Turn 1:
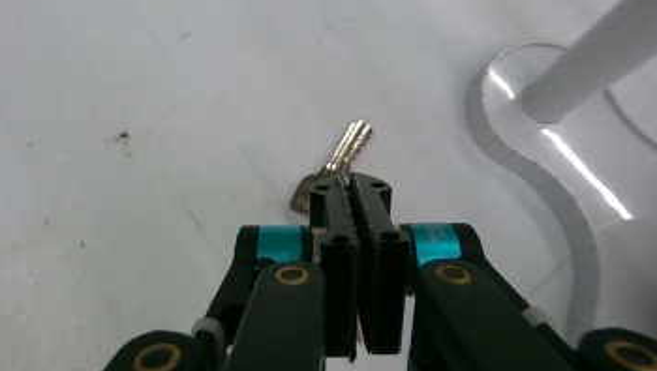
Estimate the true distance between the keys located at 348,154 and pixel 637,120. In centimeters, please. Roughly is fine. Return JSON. {"estimate_cm": 12}
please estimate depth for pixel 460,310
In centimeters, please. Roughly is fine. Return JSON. {"estimate_cm": 6}
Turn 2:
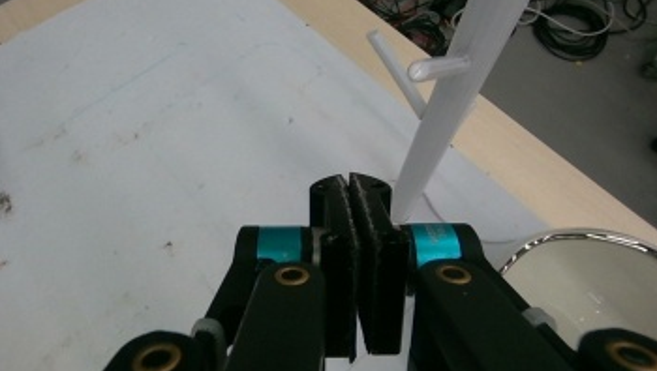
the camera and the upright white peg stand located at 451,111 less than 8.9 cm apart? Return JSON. {"estimate": false}
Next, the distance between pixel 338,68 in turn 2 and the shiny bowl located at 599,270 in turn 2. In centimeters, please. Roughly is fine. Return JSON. {"estimate_cm": 28}
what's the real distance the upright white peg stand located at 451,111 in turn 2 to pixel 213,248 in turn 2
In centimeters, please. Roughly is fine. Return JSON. {"estimate_cm": 22}
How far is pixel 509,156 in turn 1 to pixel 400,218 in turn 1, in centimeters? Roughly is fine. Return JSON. {"estimate_cm": 5}
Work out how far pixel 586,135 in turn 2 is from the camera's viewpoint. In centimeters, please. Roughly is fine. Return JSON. {"estimate_cm": 120}
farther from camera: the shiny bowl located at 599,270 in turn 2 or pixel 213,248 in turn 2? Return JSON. {"estimate": "pixel 213,248 in turn 2"}
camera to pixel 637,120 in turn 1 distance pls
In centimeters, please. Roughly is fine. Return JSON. {"estimate_cm": 18}
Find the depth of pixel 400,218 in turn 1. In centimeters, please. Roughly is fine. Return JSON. {"estimate_cm": 18}
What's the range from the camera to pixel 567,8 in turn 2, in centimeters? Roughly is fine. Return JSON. {"estimate_cm": 140}
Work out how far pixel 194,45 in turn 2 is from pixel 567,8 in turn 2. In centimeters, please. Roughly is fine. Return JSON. {"estimate_cm": 141}
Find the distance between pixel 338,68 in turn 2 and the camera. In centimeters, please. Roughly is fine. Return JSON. {"estimate_cm": 41}
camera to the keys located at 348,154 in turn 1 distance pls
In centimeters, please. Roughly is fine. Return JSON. {"estimate_cm": 19}
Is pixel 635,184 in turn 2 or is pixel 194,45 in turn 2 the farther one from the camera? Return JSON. {"estimate": "pixel 635,184 in turn 2"}
